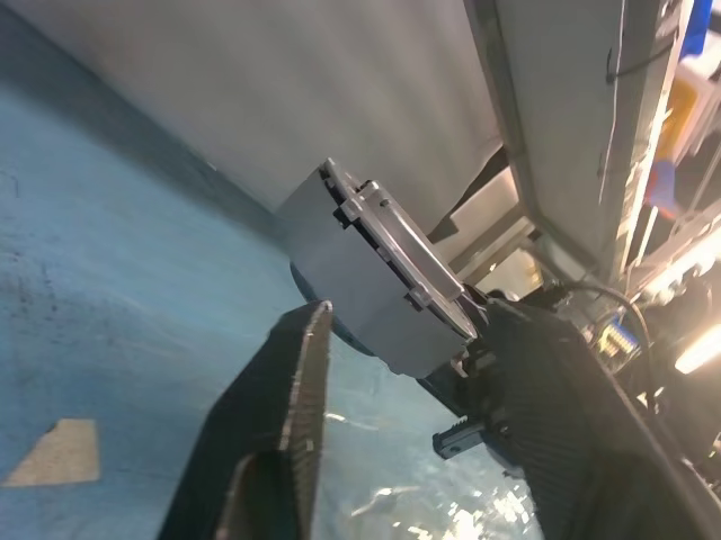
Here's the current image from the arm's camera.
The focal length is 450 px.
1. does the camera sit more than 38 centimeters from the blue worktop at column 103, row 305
no
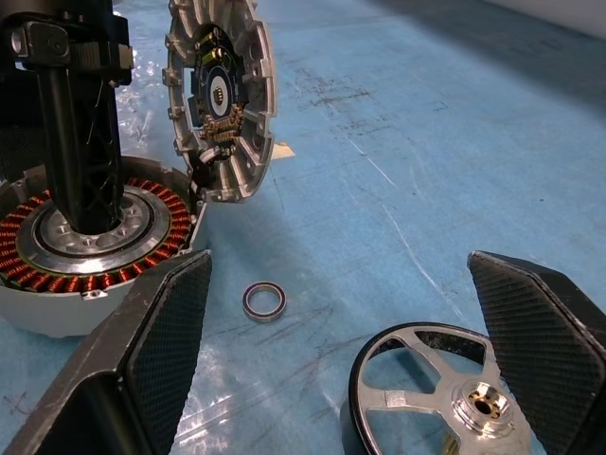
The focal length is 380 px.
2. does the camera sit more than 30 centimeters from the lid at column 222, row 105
no
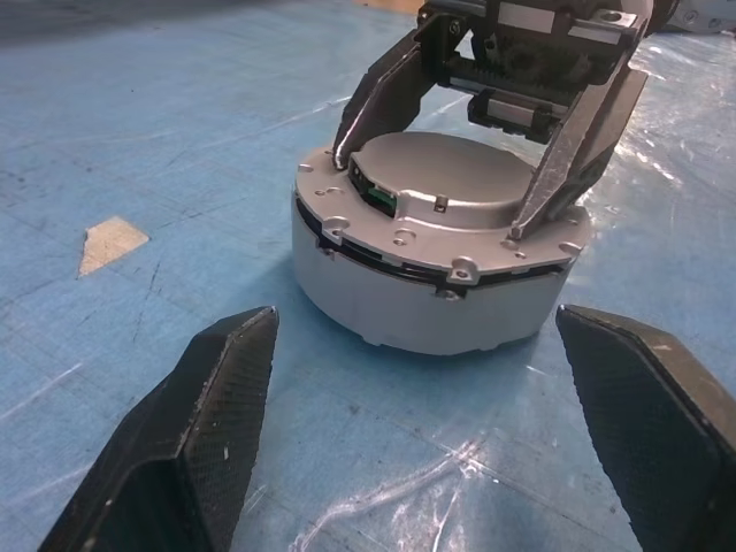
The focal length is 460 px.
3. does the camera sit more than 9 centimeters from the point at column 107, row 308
yes
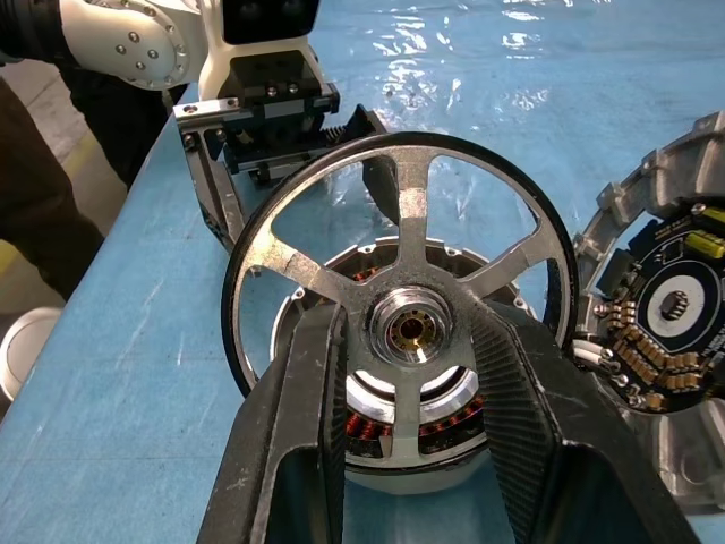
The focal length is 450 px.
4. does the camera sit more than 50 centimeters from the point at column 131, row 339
no
